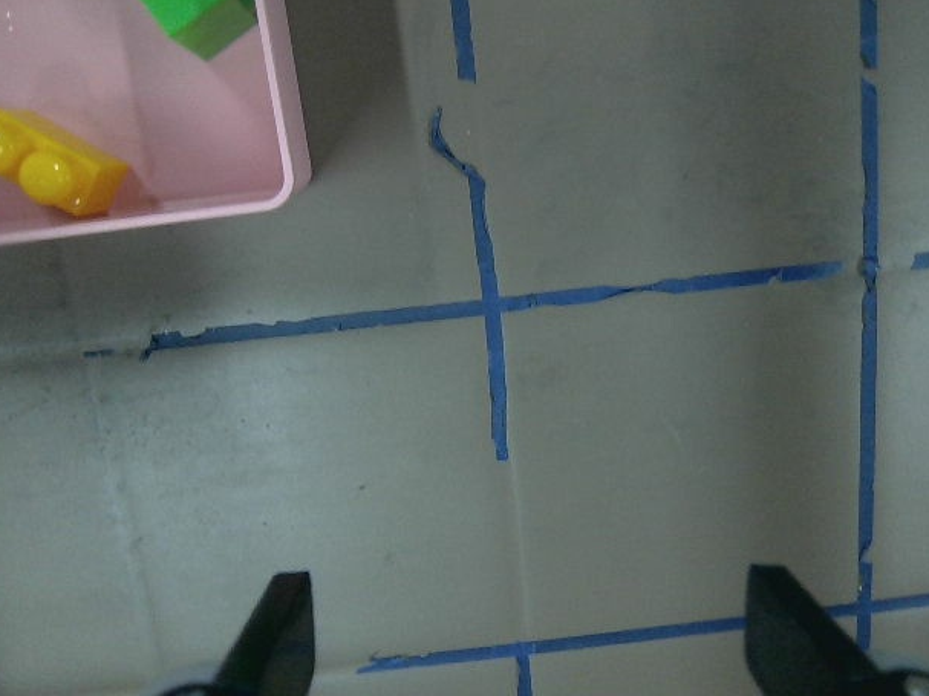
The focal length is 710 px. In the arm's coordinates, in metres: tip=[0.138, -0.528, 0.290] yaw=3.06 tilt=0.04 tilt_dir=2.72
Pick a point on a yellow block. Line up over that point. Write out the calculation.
Yellow block: pixel (63, 172)
Where the gripper would land: (475, 364)
Error right in the image ≈ -0.212 m
Error up in the image ≈ 0.116 m
Image right, in the arm's axes = (cos(yaw), sin(yaw)) = (cos(3.06), sin(3.06)) = (-0.997, 0.082)
Image up, in the arm's axes = (-sin(yaw), cos(yaw)) = (-0.082, -0.997)
Move = error right · image right + error up · image up = -0.212 · (-0.997, 0.082) + 0.116 · (-0.082, -0.997) = (0.202, -0.133) m
Goal = tip + move = (0.138, -0.528) + (0.202, -0.133) = (0.340, -0.661) m
Distance to move = √(0.202² + (-0.133)²) = 0.242 m
Lined up to begin with (within 0.02 m)? 0.242 ≥ 0.02, so no
